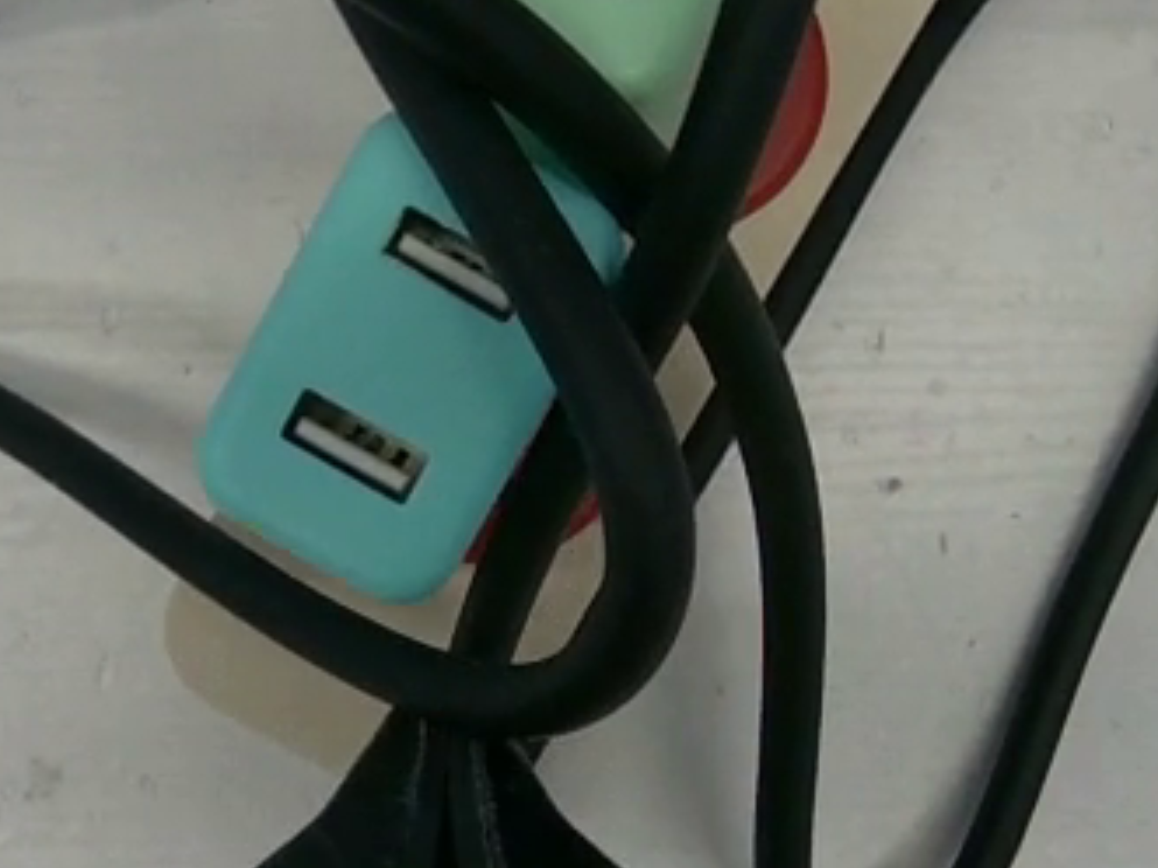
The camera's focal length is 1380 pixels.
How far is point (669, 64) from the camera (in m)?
0.114
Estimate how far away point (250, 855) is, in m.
0.200
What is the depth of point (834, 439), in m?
0.193
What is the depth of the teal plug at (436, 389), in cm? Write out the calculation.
Physical size ≈ 2.5 cm
Edges: (275, 299), (525, 439)
Size in the image = √((525 − 275)² + (439 − 299)²) = 287 px
Depth = focal length × physical size / size in the image = 1380 × 2.5 / 287 = 12.0 cm
